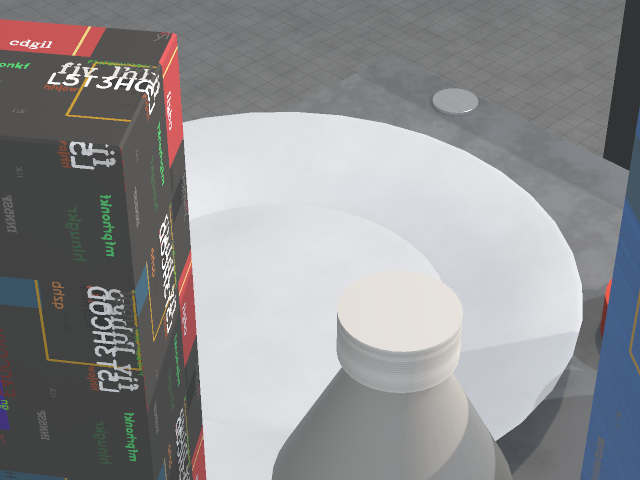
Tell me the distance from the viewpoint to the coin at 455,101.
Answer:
78.0 cm.
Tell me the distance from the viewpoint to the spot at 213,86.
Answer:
237.6 cm.
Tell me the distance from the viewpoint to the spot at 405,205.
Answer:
69.3 cm.
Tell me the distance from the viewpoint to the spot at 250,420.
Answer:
58.4 cm.
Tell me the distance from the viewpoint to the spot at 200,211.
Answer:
69.5 cm.
